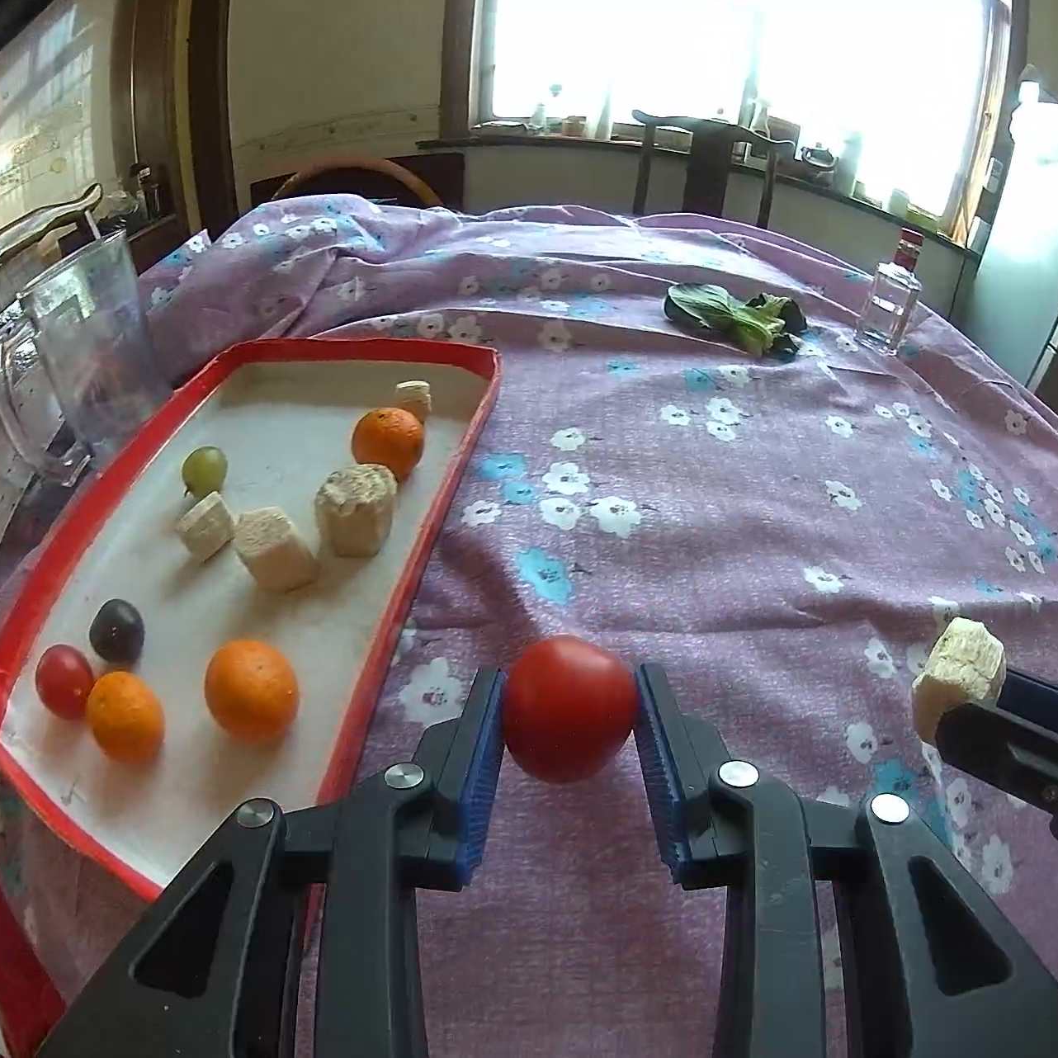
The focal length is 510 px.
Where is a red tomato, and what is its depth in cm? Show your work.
Pixel: (569, 698)
Edge pixels: (506, 684), (625, 738)
Size in pixels = sqrt((625 - 506)^2 + (738 - 684)^2) = 131 px
Actual size: about 3.0 cm
Distance = focal length * actual size / size in pixels = 510 * 3.0 / 131 = 11.7 cm
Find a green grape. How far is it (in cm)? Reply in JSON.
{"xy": [206, 464], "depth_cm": 21.5}
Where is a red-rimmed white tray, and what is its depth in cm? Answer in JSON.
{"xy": [280, 403], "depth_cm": 27.9}
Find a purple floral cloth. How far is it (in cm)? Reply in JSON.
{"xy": [775, 531], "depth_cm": 23.9}
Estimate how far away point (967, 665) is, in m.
0.107
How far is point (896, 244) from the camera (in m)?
1.213
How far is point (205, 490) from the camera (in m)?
0.217
